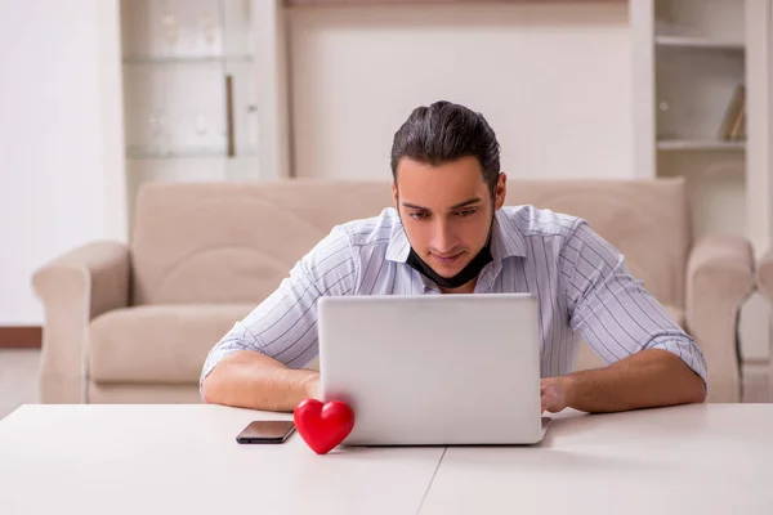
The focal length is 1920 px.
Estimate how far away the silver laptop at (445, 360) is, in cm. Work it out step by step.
Opposite edges: (319, 368), (539, 368)
True size parallel to the image plane ~ 32.5 cm
Size in pixels = 539 - 319 = 220 px
Distance = focal length * true size / size in pixels = 1920 * 32.5 / 220 = 283.6 cm
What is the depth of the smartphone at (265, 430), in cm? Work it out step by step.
Opposite edges: (240, 432), (293, 432)
True size parallel to the image plane ~ 8.4 cm
Size in pixels = 293 - 240 = 53 px
Distance = focal length * true size / size in pixels = 1920 * 8.4 / 53 = 304.3 cm
